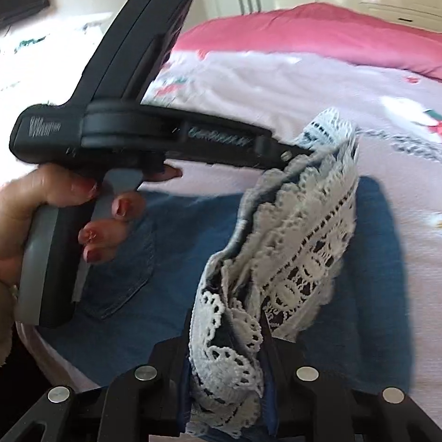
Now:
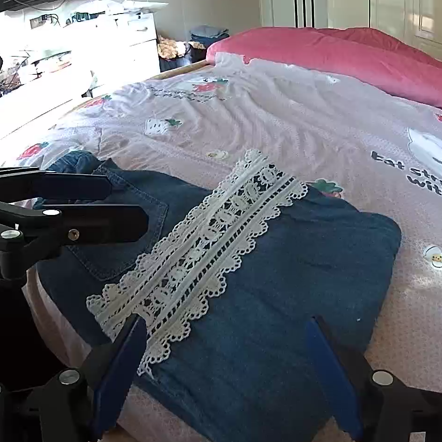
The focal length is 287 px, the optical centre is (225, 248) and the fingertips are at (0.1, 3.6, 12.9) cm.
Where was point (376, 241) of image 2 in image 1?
[376, 218]
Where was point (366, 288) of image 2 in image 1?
[381, 268]
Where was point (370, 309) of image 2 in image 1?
[392, 289]
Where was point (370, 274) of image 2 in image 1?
[381, 254]
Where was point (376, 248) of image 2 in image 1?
[379, 226]
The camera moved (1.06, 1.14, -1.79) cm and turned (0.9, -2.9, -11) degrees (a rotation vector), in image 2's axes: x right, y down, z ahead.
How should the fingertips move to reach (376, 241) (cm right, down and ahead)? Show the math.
In image 1: (376, 218)
Lens distortion: too large to triangulate
Depth ≈ 20.2 cm
Right of the camera ≈ 11.7 cm
Down from the camera ≈ -0.5 cm
Offset = (right, down, depth) − fingertips = (11.7, -0.5, 20.2) − (0.1, 3.6, 12.9) = (11.6, -4.1, 7.3) cm
Between the fingers? no
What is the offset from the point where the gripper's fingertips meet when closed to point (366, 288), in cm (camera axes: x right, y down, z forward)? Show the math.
In image 1: (381, 268)
Lens distortion: too large to triangulate
Depth ≈ 17.9 cm
Right of the camera ≈ 9.7 cm
Down from the camera ≈ 2.7 cm
Offset = (right, down, depth) − fingertips = (9.7, 2.7, 17.9) − (0.1, 3.6, 12.9) = (9.6, -0.9, 5.0) cm
Between the fingers? no
